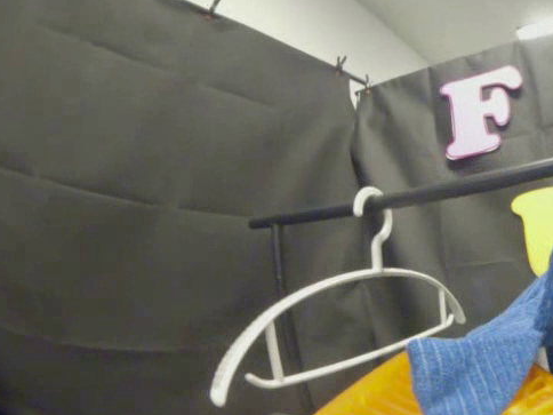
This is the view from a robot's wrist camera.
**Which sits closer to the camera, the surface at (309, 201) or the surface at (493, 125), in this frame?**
The surface at (493, 125).

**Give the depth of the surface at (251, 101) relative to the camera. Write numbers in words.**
One hundred fourteen centimetres.

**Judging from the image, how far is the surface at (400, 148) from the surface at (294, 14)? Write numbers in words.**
One hundred four centimetres.

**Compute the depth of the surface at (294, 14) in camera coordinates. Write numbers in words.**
One hundred sixty-two centimetres.

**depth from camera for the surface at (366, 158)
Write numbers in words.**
One hundred twenty-five centimetres.

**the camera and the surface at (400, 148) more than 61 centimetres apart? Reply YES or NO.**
YES.

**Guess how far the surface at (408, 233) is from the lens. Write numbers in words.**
One hundred six centimetres.

